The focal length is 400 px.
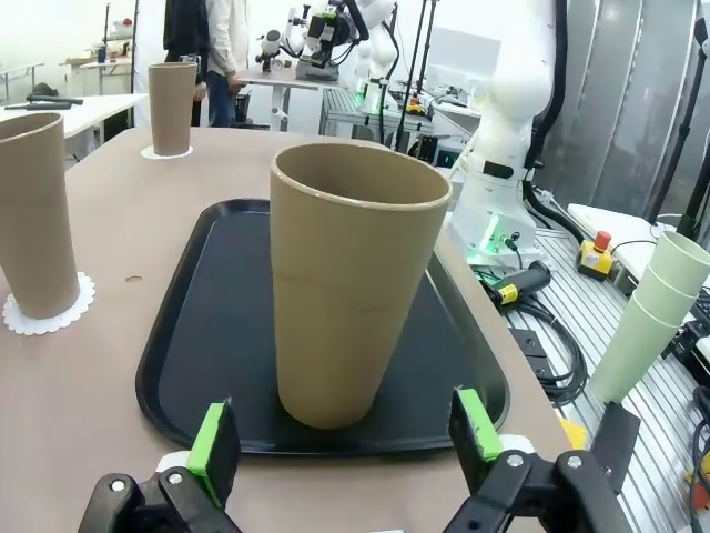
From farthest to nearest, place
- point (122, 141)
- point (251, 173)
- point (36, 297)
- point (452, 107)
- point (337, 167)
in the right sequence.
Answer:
point (452, 107) > point (122, 141) > point (251, 173) > point (36, 297) > point (337, 167)

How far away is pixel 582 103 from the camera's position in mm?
2707

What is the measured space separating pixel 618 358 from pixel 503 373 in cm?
29.7

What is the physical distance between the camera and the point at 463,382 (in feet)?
0.981

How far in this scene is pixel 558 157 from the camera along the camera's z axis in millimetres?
2988

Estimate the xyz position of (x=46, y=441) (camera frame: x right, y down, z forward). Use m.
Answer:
(-0.197, 0.108, 0.194)

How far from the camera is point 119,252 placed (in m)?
0.392

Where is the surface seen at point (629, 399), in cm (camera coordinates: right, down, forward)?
(43.5, 19.1, 49.3)

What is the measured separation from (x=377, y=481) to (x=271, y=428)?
0.076 meters

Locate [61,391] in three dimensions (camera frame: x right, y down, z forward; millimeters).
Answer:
(-207, 84, 231)

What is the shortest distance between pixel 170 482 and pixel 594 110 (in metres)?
3.476

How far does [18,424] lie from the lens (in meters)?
0.196

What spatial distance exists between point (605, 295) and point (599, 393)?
327mm

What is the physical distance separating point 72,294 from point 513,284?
59.8 cm

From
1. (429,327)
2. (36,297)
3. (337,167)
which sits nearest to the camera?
(337,167)

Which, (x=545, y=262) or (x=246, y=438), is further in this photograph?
(x=545, y=262)

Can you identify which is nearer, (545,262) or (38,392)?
(38,392)

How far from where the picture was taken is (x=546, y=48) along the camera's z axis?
0.527m

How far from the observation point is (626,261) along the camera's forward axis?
2.452 feet

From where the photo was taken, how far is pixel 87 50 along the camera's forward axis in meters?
3.364

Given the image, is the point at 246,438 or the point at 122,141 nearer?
the point at 246,438

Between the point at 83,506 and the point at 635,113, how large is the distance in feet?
10.739

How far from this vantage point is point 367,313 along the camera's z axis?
182 millimetres
